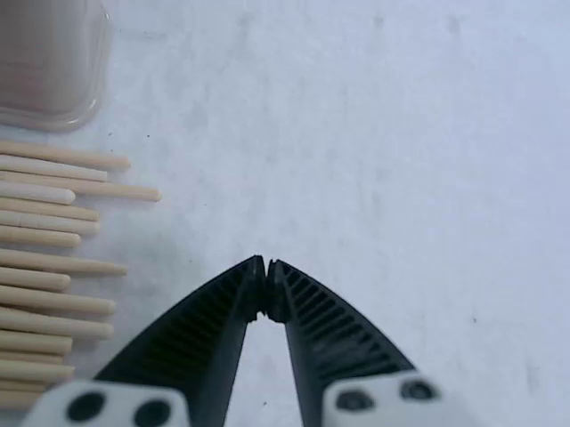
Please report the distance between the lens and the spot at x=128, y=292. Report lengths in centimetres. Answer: 15.2 centimetres
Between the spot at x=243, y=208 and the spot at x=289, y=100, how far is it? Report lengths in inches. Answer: 2.6 inches
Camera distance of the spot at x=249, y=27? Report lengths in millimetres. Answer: 215 millimetres
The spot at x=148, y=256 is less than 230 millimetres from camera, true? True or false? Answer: true
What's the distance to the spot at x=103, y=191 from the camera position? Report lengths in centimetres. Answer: 15.7 centimetres
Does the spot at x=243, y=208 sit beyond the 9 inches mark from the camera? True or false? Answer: false
